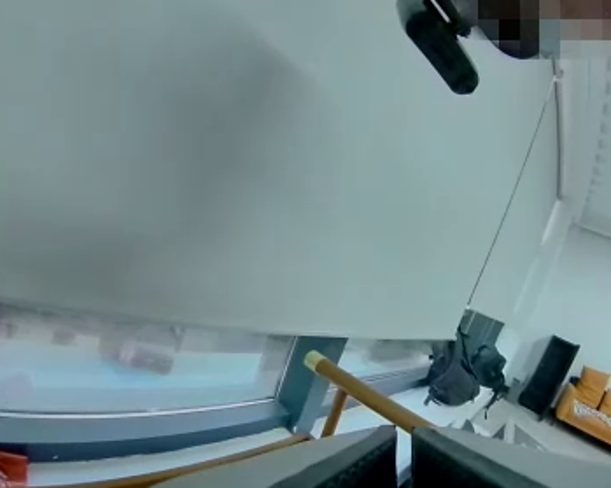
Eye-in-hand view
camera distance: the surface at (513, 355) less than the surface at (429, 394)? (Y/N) N.
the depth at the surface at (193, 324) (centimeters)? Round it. 41 centimeters.
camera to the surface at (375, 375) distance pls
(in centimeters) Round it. 112 centimeters.
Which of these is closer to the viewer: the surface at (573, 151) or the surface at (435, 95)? The surface at (435, 95).
